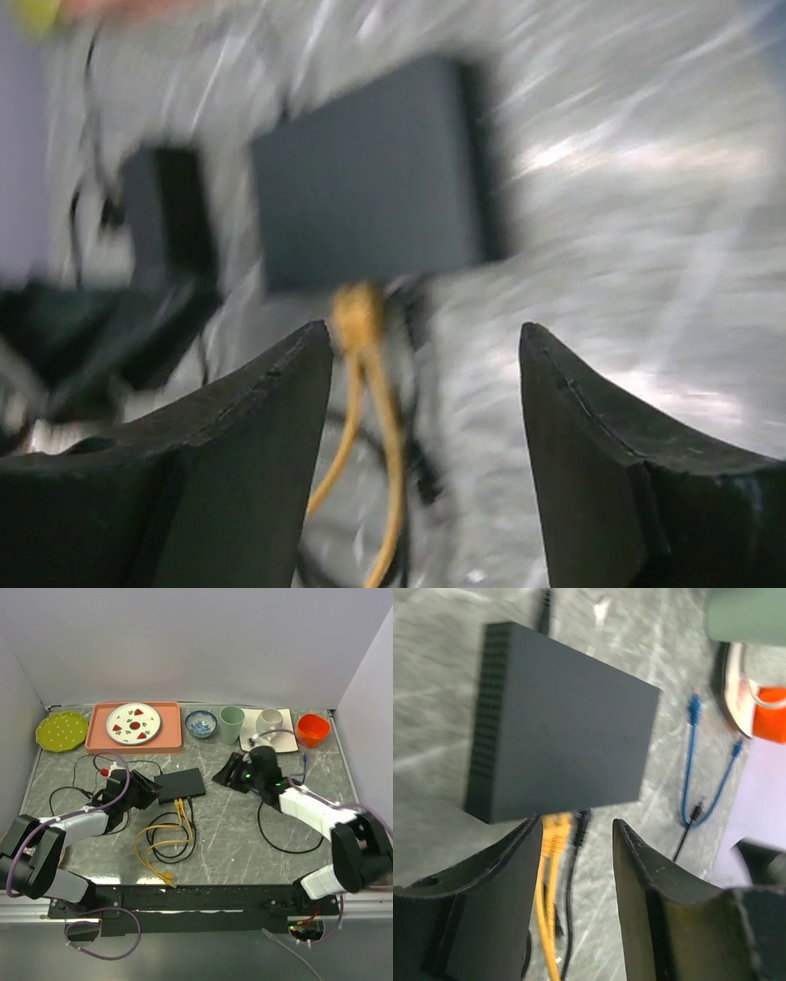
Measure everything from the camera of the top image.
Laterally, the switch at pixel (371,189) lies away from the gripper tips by 3.2 centimeters left.
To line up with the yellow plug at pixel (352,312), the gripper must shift left.
